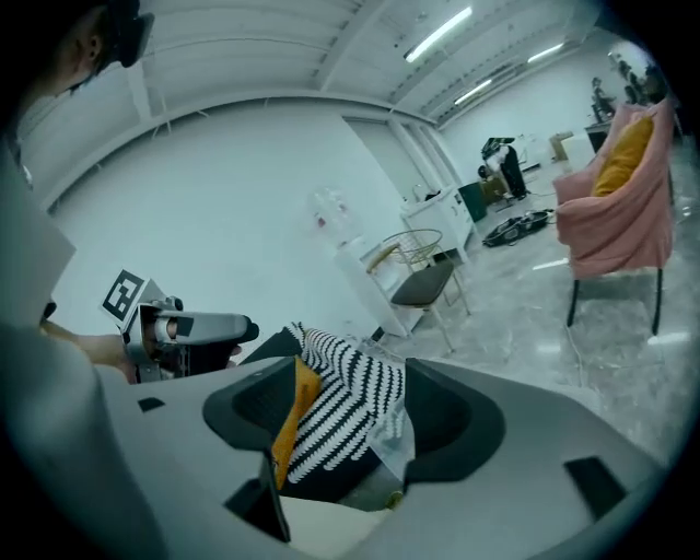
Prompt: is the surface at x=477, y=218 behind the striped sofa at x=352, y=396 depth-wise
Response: Yep

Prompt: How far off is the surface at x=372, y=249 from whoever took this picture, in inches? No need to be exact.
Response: It's 49 in away.

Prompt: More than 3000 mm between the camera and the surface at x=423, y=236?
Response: Nope

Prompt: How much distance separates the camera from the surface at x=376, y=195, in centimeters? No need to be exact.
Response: Roughly 186 cm.

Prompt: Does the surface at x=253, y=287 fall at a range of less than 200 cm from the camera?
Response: Yep

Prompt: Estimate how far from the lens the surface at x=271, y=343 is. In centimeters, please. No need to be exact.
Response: I'd estimate 102 cm.

